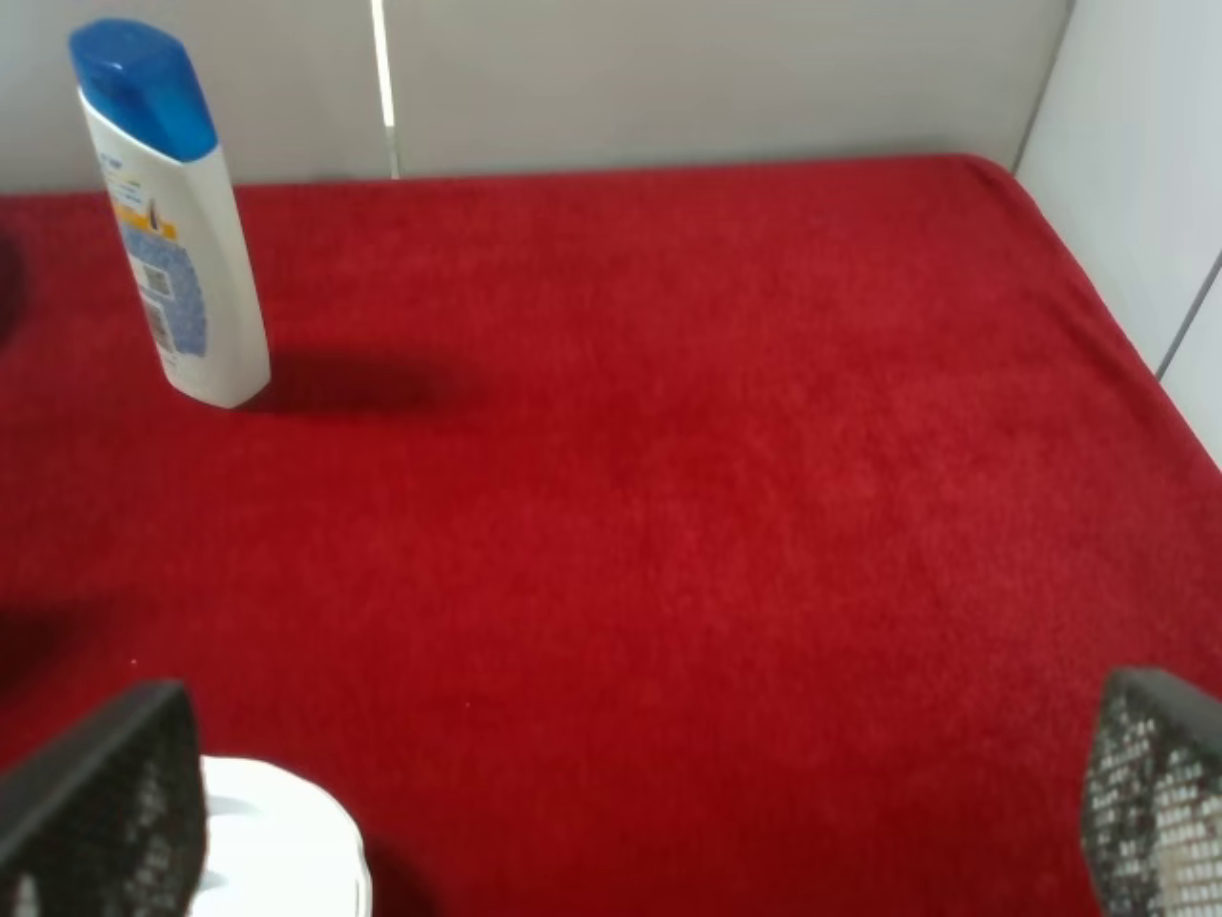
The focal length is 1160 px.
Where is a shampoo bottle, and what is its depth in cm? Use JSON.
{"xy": [170, 218], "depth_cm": 44.4}
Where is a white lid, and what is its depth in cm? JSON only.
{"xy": [268, 851], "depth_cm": 35.5}
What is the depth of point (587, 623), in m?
0.450
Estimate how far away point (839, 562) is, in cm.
47.7
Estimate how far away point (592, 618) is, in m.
0.452
